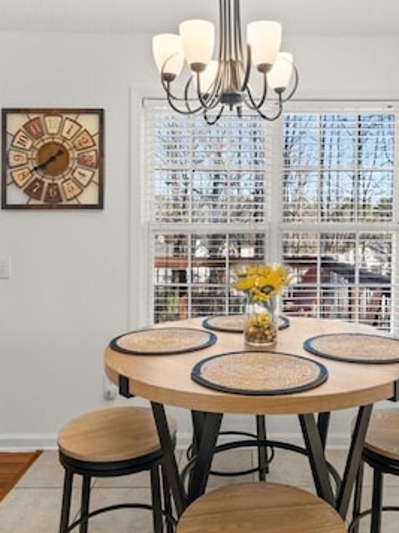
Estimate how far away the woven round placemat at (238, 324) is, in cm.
224.6
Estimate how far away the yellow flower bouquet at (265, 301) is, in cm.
189.6
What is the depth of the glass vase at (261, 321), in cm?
190.1
